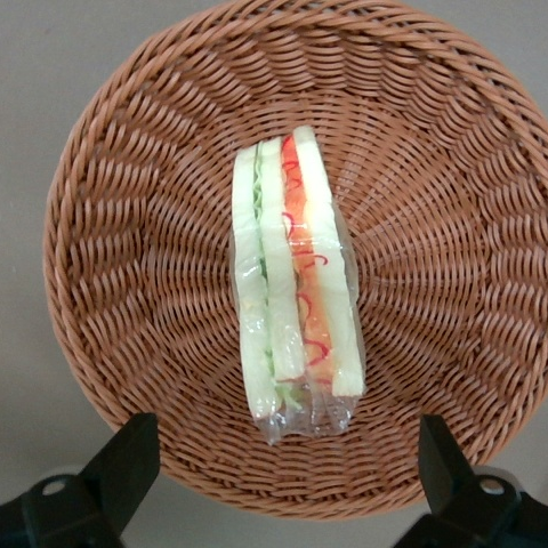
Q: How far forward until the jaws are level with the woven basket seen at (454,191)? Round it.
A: 12 centimeters
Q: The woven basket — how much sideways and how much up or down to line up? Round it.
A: right 9 centimeters / up 9 centimeters
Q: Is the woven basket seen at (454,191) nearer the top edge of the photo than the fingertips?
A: yes
